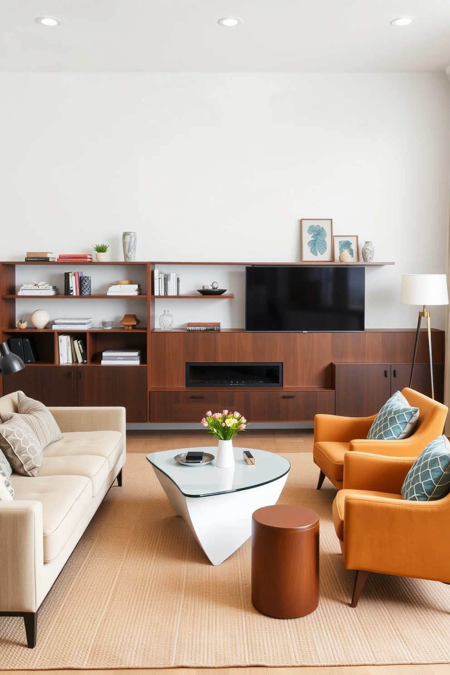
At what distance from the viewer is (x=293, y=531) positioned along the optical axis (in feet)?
7.54

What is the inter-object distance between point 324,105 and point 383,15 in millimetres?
1248

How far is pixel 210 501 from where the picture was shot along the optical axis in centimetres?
274

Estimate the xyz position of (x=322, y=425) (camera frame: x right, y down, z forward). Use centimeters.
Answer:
(68, 61, 389)

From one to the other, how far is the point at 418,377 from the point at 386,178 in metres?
1.93

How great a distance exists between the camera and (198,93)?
17.4 feet

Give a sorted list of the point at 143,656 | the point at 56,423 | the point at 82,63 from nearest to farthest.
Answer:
the point at 143,656 < the point at 56,423 < the point at 82,63

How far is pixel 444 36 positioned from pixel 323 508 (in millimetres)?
3813

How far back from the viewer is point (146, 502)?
367 cm

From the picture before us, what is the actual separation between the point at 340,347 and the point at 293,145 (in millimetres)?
1986

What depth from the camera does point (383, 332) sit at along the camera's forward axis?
16.7ft

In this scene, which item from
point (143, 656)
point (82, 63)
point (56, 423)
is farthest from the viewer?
point (82, 63)

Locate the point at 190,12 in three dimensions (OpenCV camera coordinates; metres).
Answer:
(-0.25, -2.35, 4.04)

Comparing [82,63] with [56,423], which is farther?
[82,63]

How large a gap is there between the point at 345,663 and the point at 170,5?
13.4ft

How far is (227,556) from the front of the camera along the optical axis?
2887mm

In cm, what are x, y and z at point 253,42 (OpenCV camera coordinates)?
(24, -241, 458)

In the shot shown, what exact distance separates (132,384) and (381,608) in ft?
10.3

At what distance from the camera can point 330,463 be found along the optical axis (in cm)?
345

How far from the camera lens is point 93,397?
16.7 feet

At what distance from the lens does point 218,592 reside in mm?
2570

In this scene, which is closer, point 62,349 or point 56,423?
point 56,423
